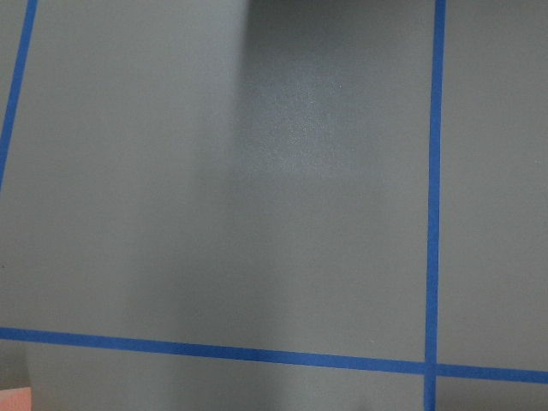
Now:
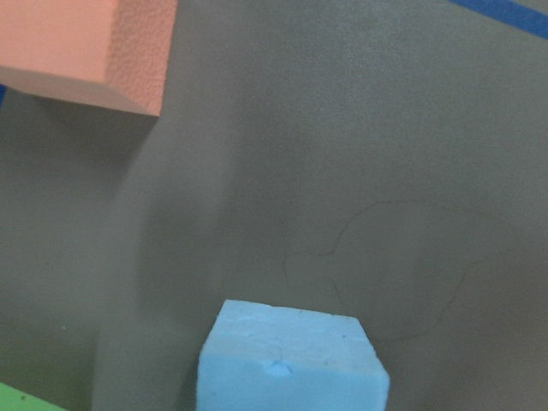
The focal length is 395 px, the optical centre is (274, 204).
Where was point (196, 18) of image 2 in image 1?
[43, 399]
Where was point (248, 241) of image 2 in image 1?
out of view
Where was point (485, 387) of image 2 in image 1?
out of view
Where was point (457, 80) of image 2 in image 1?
[185, 393]
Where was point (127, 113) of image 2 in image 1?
out of view
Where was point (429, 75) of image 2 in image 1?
[170, 395]
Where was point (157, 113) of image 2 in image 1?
out of view
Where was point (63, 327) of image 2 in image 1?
out of view
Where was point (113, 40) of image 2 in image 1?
out of view
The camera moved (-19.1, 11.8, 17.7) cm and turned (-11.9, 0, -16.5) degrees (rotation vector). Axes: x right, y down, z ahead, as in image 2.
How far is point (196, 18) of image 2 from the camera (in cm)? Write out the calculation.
Same point in image 1: (43, 399)
Lens distortion: small
Corrected for the turn = (43, 399) rotated by (11.9, 0, 16.5) degrees = (25, 239)
Parallax in y = 239 - 18 = 221 px
Pixels from centre = 239 - 204 = 35 px
Depth = (focal length * move down - pixels from centre * move ahead) / parallax = (395 * 11.8 - 35 * 17.7) / 221 = (4661 - 619.5) / 221 = 4041.5 / 221 = 18.3 cm
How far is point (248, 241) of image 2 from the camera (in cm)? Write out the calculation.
Same point in image 1: out of view, so can't triangulate
Depth by eye: about 18.5 cm
